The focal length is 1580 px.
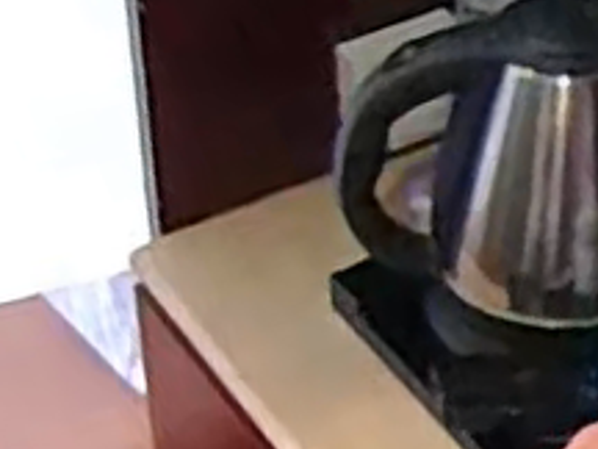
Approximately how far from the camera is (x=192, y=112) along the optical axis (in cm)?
114.4

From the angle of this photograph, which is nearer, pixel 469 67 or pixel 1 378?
pixel 469 67

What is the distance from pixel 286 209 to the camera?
3.704ft

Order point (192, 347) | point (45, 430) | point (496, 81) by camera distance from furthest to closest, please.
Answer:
point (45, 430) > point (192, 347) > point (496, 81)

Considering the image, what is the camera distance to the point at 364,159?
927 millimetres

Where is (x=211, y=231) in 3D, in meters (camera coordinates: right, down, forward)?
(-0.060, 0.004, 1.139)

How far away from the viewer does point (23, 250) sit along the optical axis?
1.13 m

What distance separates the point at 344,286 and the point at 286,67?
0.615 feet

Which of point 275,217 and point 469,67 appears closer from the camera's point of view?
point 469,67

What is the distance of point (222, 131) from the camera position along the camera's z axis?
45.00 inches

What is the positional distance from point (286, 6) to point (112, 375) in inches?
24.69

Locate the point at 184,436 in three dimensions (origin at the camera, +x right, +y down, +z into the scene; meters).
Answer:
(-0.077, 0.145, 1.113)

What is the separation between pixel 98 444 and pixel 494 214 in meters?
0.77

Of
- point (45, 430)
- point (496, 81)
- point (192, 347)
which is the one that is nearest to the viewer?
point (496, 81)

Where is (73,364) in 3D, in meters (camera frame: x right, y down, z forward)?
(-0.222, 0.139, 1.635)

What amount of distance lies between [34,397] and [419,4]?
0.70 m

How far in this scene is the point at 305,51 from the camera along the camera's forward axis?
1110 mm

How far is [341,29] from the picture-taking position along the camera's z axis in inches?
43.55

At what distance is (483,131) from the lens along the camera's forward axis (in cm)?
90.9

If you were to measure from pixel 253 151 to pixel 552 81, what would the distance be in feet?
1.04

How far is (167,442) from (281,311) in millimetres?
140

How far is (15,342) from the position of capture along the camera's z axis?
1.63 metres

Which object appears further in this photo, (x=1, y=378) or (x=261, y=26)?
(x=1, y=378)
